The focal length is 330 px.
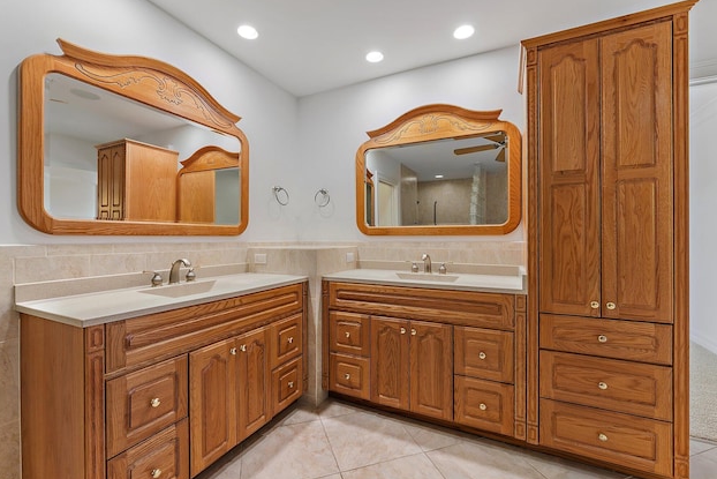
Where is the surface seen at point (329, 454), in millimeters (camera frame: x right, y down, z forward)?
(-166, 1204, 1864)

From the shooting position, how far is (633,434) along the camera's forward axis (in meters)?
1.62

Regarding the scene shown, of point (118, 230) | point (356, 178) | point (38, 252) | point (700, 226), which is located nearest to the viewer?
point (38, 252)

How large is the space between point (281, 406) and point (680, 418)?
2079 mm

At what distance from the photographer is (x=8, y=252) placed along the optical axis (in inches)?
56.1

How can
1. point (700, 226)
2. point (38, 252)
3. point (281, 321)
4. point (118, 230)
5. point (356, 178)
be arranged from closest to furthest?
point (38, 252), point (118, 230), point (281, 321), point (356, 178), point (700, 226)

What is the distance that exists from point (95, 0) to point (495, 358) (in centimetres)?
290

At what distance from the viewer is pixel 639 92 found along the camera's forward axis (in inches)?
63.8

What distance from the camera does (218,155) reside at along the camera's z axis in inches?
96.0

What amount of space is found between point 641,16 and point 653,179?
78 cm

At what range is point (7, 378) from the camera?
141 centimetres

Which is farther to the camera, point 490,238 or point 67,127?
point 490,238

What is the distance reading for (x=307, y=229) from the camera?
3223 mm

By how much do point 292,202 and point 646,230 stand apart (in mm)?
2591

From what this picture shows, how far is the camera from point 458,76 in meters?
2.61

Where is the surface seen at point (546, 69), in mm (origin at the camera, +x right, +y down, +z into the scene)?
(1022, -919, 1805)

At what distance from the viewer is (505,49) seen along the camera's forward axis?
2463mm

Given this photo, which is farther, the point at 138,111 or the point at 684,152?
the point at 138,111

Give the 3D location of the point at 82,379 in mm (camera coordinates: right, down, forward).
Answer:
(-988, 499, 1184)

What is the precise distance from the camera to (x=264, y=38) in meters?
2.35

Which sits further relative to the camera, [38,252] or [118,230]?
[118,230]

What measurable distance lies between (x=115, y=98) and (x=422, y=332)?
7.30ft

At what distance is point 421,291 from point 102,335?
1.60 m
